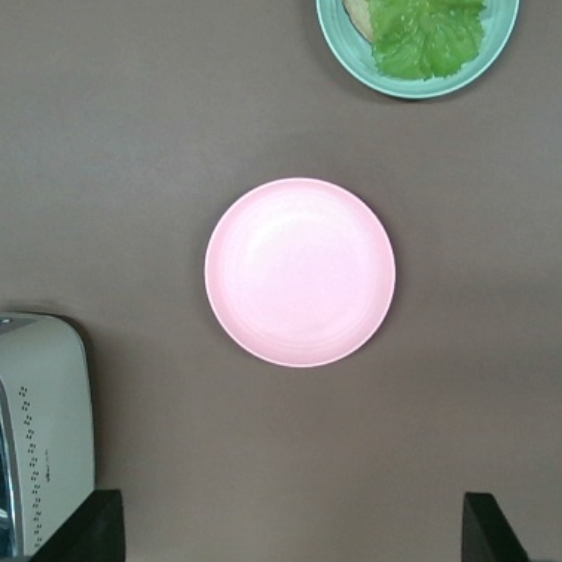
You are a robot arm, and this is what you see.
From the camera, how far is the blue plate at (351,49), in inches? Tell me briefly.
The z-distance from the camera to the blue plate at (351,49) is 22.5 in.
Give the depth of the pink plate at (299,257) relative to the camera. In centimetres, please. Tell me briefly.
The estimated depth of the pink plate at (299,257) from the camera is 61.8 cm.
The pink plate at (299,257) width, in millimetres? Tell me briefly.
The pink plate at (299,257) is roughly 198 mm across.
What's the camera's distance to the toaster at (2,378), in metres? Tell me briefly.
In this image, the depth of the toaster at (2,378) is roughly 0.479 m.
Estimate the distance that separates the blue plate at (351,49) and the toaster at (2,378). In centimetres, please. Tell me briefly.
The blue plate at (351,49) and the toaster at (2,378) are 44.2 cm apart.
